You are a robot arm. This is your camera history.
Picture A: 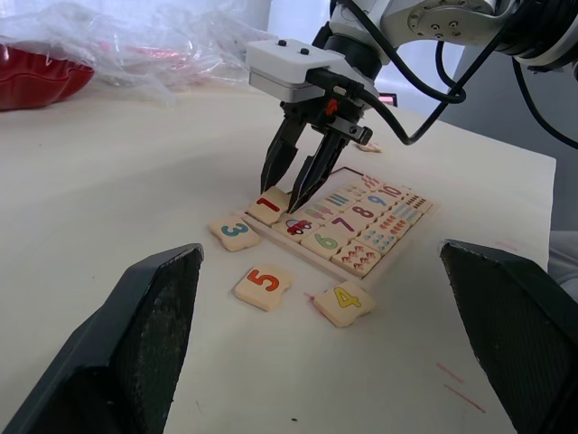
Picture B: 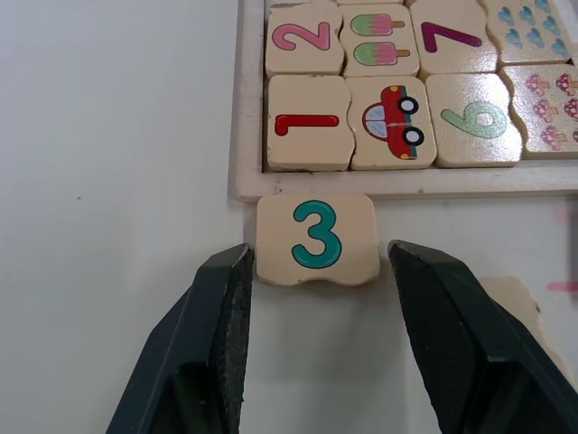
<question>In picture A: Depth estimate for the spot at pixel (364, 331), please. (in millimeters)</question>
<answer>213</answer>
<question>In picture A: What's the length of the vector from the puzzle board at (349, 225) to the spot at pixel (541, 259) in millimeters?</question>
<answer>193</answer>
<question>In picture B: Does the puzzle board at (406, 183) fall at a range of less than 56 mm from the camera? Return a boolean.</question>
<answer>False</answer>
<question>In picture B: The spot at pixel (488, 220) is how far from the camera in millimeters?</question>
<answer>108</answer>
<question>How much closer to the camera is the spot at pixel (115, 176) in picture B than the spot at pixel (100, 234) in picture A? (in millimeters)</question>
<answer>124</answer>
